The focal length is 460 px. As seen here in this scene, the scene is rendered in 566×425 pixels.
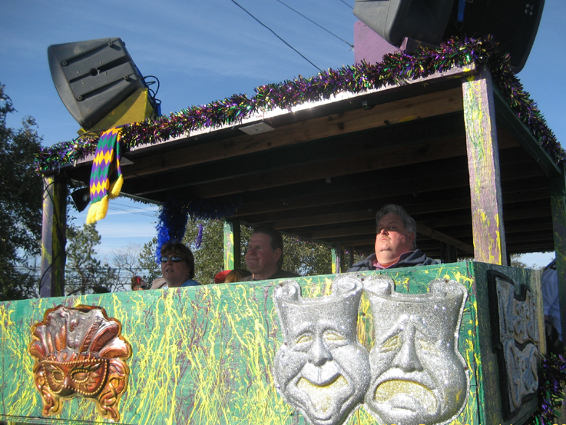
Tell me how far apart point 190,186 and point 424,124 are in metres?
2.45

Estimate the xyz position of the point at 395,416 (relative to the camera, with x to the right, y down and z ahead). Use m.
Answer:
(0.44, 0.79, 1.78)

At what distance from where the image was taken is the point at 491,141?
225cm

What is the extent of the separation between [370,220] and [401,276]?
14.5ft

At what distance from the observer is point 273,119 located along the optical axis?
2869mm

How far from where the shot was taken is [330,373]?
75.6 inches

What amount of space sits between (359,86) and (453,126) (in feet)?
3.36

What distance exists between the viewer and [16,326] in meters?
2.95

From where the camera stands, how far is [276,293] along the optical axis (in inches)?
82.3

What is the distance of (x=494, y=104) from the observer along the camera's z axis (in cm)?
243

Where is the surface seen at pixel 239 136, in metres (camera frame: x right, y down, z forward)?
(-0.32, -0.56, 3.42)

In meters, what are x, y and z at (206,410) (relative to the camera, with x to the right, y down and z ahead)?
(-0.37, 0.95, 2.22)

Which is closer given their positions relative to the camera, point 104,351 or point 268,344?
point 268,344

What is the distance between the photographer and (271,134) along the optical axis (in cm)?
332

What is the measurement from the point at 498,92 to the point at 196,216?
11.1ft

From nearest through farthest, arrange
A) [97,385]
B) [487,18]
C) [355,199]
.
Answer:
1. [97,385]
2. [487,18]
3. [355,199]

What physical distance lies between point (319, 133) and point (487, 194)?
1261 millimetres

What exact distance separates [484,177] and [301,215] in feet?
11.5

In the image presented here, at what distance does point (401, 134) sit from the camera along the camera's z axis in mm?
3363

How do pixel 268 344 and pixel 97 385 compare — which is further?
pixel 97 385

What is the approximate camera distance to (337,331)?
76.6 inches

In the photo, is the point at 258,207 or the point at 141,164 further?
the point at 258,207

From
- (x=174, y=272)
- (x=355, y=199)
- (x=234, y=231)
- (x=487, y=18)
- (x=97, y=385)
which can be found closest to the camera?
(x=97, y=385)
